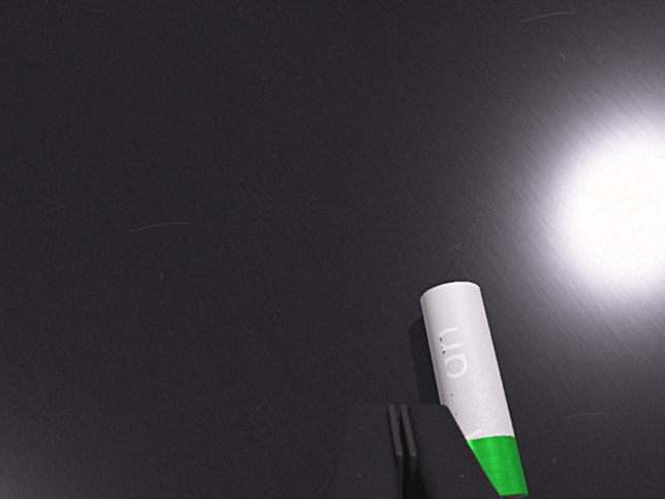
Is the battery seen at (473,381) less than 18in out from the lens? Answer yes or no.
yes
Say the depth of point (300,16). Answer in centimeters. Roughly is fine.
33cm
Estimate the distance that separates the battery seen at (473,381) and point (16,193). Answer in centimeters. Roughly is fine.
21cm
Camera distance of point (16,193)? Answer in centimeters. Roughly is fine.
32cm
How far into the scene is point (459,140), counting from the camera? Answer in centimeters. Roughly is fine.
29cm
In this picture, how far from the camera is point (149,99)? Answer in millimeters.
326mm
